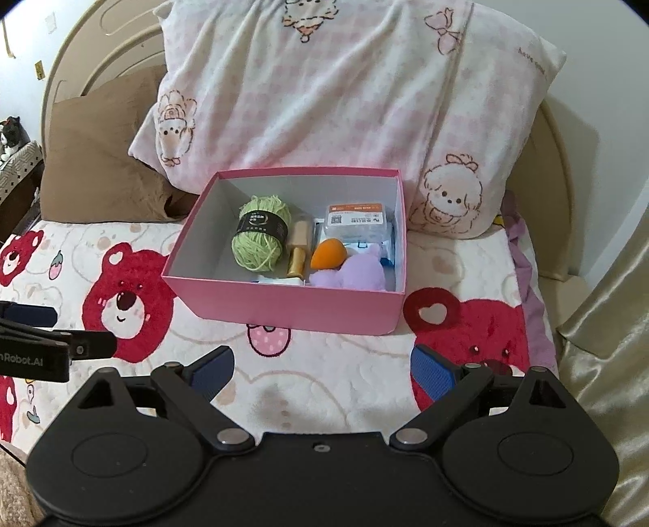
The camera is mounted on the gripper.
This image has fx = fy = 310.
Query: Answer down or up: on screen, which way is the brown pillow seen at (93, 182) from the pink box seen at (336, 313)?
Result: Up
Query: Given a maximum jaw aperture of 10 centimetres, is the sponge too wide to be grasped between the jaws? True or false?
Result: False
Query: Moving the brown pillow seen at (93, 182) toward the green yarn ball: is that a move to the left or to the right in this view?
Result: Right
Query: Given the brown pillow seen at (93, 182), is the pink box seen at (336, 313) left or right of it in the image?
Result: Right
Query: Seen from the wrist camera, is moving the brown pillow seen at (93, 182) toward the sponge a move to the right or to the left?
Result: Right
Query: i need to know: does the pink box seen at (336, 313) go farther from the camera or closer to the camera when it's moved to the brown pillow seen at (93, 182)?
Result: Farther
